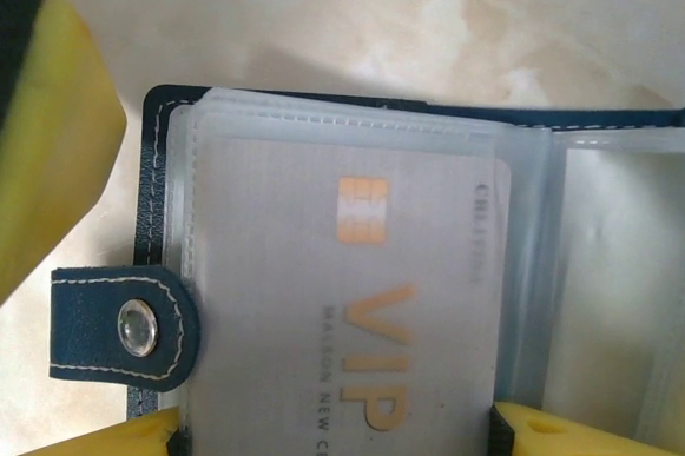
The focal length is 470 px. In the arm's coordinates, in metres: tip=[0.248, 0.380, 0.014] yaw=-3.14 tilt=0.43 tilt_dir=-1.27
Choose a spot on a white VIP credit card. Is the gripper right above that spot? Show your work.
White VIP credit card: pixel (363, 319)
Where the gripper would land: (342, 428)
Offset right in the picture ≈ 0.006 m
Offset up in the picture ≈ 0.025 m
Picture right, in the arm's axes = (cos(yaw), sin(yaw)) = (cos(-3.14), sin(-3.14)) = (-1.000, -0.002)
Picture up, in the arm's axes = (-sin(yaw), cos(yaw)) = (0.002, -1.000)
Move = offset right · picture right + offset up · picture up = 0.006 · (-1.000, -0.002) + 0.025 · (0.002, -1.000) = (-0.006, -0.025) m
Goal = tip + move = (0.248, 0.380) + (-0.006, -0.025) = (0.242, 0.355) m
Distance to move = √((-0.006)² + (-0.025)²) = 0.026 m
Lined up (within 0.02 m)? 0.026 ≥ 0.02, so no
